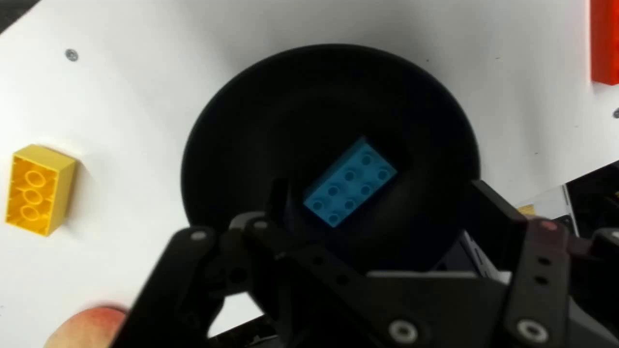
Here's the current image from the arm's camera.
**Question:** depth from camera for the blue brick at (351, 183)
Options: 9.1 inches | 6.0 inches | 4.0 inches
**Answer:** 9.1 inches

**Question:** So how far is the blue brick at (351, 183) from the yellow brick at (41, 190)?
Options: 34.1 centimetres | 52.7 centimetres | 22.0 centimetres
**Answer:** 22.0 centimetres

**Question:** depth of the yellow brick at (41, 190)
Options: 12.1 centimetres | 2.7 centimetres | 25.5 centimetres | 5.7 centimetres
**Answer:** 25.5 centimetres

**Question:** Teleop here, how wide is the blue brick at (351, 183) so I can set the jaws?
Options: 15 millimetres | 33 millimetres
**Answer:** 33 millimetres

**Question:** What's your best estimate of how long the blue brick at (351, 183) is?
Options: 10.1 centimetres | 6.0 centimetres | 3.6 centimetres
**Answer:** 6.0 centimetres

